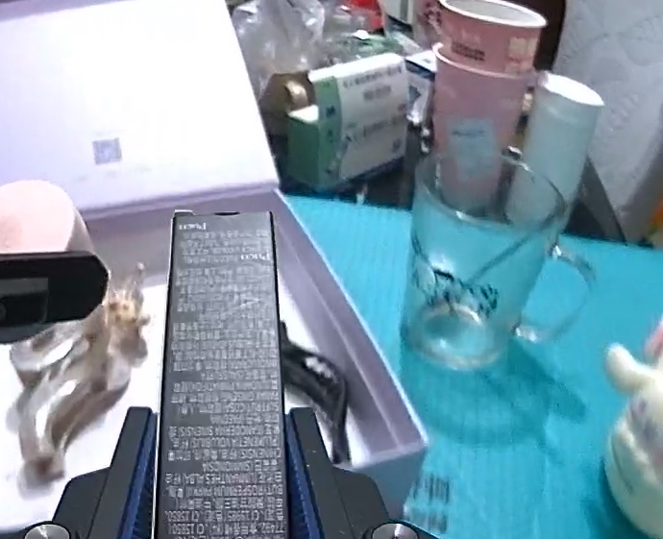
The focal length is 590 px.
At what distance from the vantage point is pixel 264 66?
494mm

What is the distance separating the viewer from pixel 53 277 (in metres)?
0.13

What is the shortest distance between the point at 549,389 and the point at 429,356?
0.08 meters

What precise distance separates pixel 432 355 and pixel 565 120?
8.77 inches

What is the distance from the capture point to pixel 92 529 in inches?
3.08

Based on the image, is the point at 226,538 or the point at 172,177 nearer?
the point at 226,538

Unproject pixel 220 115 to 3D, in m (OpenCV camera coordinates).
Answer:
(-0.077, -0.110, 0.407)

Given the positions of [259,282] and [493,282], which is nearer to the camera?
[259,282]

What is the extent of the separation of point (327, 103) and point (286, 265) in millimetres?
151

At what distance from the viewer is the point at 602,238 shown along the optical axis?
501mm

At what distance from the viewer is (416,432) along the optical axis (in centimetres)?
24.9

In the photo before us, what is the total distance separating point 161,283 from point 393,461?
222 millimetres

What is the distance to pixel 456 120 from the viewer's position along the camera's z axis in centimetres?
47.0

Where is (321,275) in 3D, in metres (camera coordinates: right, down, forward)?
(-0.006, 0.003, 0.344)

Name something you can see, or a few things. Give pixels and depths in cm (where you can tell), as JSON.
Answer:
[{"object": "black cable", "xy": [323, 380]}, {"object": "long black printed box", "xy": [222, 457], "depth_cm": 10.6}]

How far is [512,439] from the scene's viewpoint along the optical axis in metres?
0.32

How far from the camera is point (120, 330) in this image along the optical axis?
32.6 centimetres
